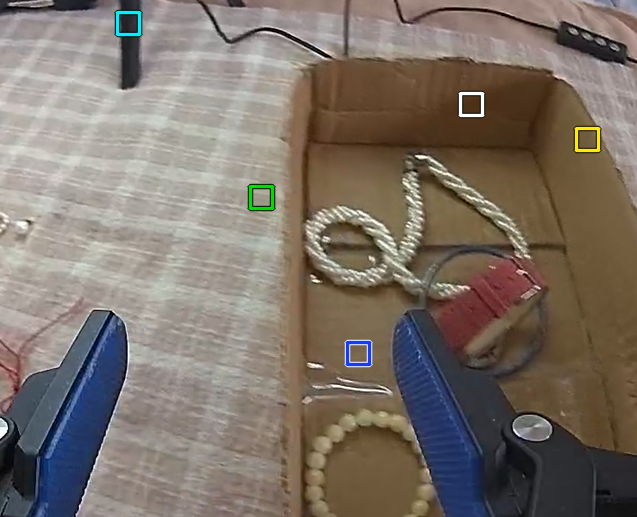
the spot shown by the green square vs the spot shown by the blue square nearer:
the spot shown by the blue square
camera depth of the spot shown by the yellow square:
0.28 meters
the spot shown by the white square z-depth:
0.32 meters
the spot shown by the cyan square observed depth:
0.36 meters
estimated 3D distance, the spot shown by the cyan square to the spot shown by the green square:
0.18 meters
